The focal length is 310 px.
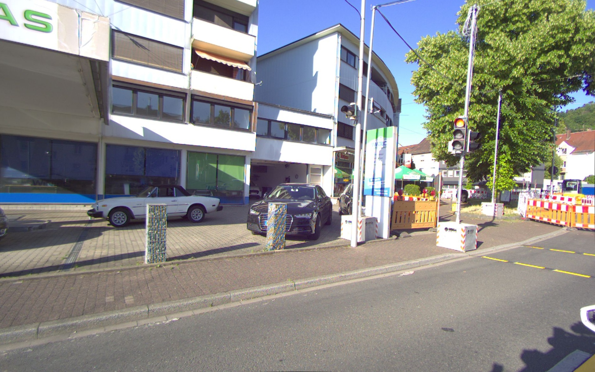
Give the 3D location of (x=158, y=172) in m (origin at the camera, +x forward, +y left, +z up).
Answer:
(15.72, 7.29, 0.80)

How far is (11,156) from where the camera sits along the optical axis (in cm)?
1275

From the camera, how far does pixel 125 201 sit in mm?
9334

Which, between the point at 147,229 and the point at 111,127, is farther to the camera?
the point at 111,127

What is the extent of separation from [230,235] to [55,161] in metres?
10.9

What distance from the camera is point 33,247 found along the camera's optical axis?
608cm

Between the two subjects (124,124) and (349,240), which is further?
(124,124)

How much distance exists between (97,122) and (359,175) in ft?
39.9

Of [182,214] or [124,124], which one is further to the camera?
[124,124]

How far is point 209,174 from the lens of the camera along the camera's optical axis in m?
17.2

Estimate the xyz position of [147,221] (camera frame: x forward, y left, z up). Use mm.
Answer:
(5328, 2664, -552)

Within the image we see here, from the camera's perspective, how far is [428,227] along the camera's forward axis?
35.2 ft

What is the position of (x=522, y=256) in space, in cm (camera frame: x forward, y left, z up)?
(704, -513, -151)

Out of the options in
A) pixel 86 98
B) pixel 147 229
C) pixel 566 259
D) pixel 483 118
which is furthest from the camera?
pixel 483 118

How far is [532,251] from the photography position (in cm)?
760

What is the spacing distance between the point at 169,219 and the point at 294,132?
14971 mm

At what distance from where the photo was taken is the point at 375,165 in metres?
8.82

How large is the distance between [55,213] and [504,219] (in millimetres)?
18940

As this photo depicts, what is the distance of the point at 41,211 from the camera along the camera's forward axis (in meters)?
11.7

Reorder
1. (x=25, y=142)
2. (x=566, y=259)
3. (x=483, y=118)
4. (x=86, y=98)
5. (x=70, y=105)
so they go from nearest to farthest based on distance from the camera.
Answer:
(x=566, y=259)
(x=86, y=98)
(x=70, y=105)
(x=25, y=142)
(x=483, y=118)

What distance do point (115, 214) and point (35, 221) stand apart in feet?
6.68

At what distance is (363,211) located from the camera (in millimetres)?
9233

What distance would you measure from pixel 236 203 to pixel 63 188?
7963 millimetres
